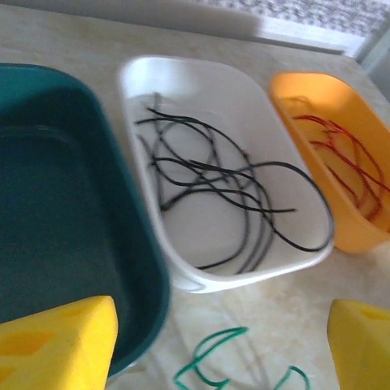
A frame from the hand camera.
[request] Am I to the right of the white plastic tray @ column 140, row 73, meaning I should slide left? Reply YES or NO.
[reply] YES
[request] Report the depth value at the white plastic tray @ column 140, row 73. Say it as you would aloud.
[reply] thirty-two centimetres
